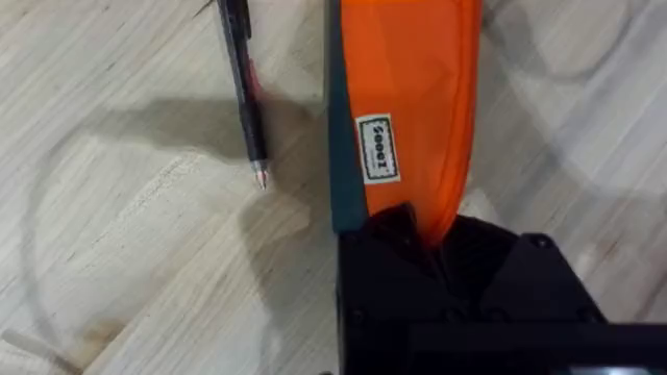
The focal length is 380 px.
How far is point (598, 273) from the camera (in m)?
0.30
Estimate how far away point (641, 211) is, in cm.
31.3
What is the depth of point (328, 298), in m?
0.25
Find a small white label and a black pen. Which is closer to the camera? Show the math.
Small white label: pixel (373, 125), depth ≈ 19.3 cm
Black pen: pixel (255, 146), depth ≈ 22.4 cm
Comparison: 19.3 < 22.4
Closer to the camera: small white label
